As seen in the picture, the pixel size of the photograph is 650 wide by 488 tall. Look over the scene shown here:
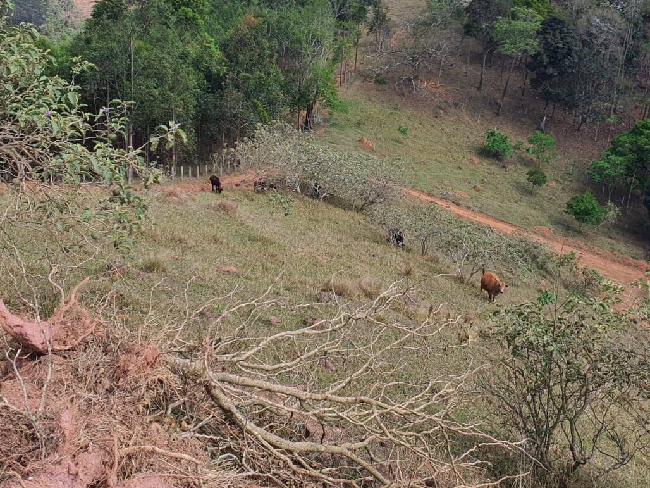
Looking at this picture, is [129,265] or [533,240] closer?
[129,265]

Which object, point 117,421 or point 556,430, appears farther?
point 556,430

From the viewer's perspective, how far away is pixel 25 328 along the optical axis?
4330 mm

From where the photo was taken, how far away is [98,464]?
357cm

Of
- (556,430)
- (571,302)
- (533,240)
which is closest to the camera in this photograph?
(571,302)

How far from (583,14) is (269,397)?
139 feet

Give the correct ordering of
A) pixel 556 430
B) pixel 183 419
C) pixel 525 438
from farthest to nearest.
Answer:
pixel 556 430 > pixel 525 438 > pixel 183 419

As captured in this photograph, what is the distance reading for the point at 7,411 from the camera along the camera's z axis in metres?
3.69

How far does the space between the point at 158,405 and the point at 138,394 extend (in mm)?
294

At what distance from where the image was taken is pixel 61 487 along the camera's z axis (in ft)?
11.0

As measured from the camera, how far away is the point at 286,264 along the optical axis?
45.1ft

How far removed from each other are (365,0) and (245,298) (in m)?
44.6

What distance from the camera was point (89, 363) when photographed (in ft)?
14.0

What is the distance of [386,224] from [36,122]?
57.1 feet

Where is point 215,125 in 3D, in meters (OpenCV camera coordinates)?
(-5.40, -5.82, 30.27)

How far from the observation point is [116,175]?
5541mm

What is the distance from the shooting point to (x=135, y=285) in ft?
31.0

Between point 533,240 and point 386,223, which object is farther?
point 533,240

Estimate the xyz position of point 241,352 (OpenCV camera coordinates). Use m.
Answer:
(-0.66, 0.85, 5.00)

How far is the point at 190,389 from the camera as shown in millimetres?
4495

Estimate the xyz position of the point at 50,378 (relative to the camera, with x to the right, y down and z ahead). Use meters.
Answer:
(-1.69, 0.82, 3.85)

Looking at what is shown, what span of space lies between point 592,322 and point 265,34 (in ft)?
95.3

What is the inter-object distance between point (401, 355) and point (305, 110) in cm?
2831
